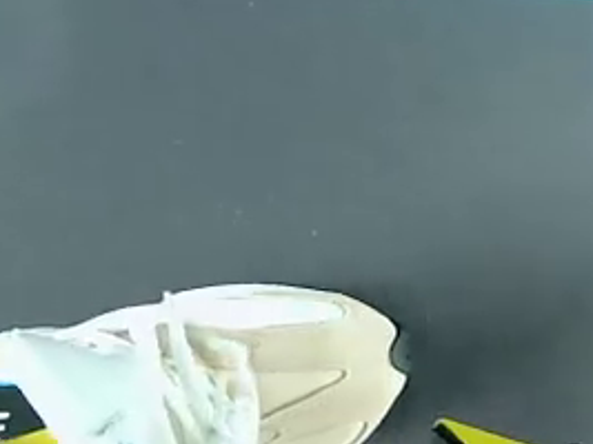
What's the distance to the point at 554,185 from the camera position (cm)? roughly 28.6 cm
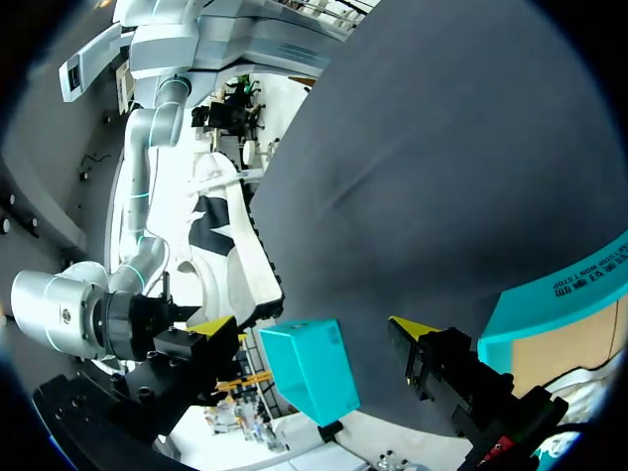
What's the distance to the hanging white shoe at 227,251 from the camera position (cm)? roughly 22.7 cm
